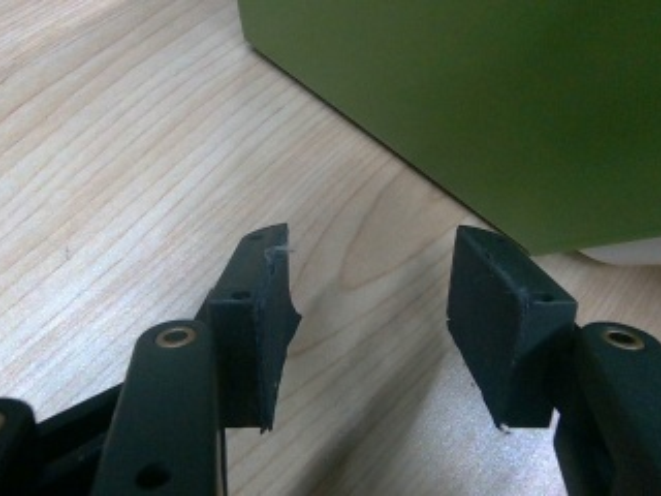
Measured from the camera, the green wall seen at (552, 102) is 0.096 m away.
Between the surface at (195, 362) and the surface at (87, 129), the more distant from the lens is the surface at (87, 129).
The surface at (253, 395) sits 0.078 m from the camera.
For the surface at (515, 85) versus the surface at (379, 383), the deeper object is the surface at (379, 383).
